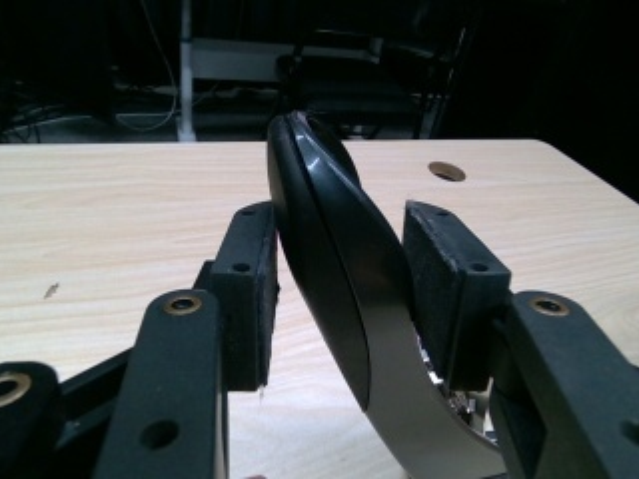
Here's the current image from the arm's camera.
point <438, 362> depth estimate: 0.087 metres.
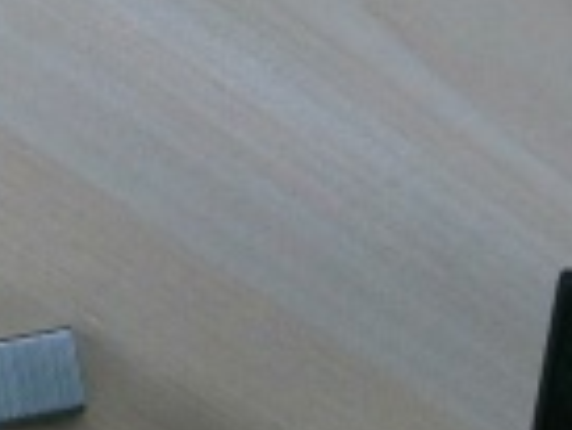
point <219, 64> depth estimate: 0.156 metres.
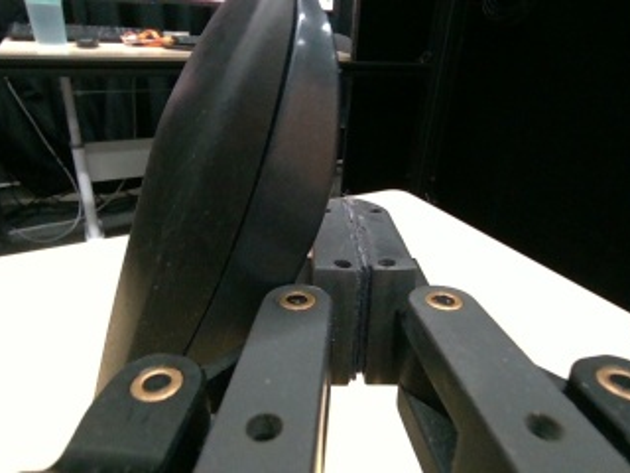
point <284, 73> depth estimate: 0.078 metres.
